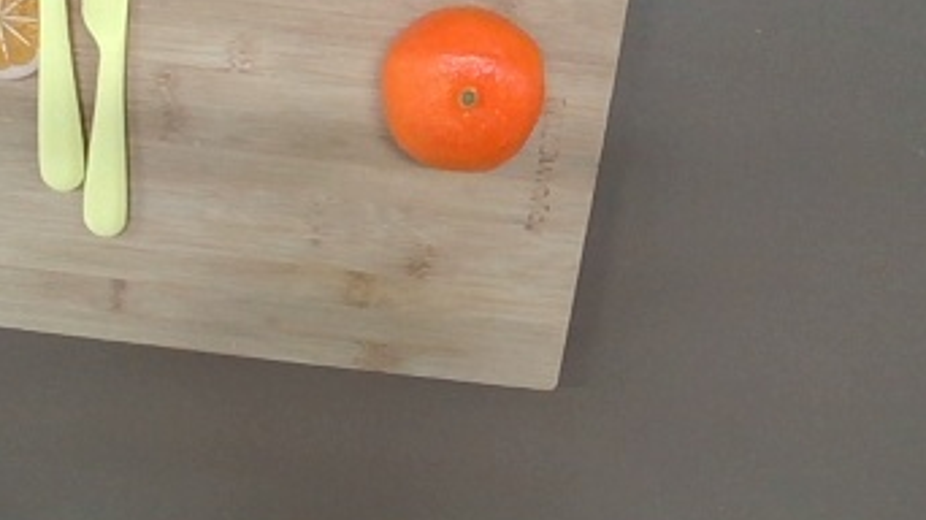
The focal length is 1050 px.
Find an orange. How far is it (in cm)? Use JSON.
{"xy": [464, 74], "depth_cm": 44.6}
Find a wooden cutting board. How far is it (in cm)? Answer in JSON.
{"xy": [285, 242], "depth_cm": 53.0}
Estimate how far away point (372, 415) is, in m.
0.57
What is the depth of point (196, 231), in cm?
52.9
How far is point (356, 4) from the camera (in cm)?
49.6
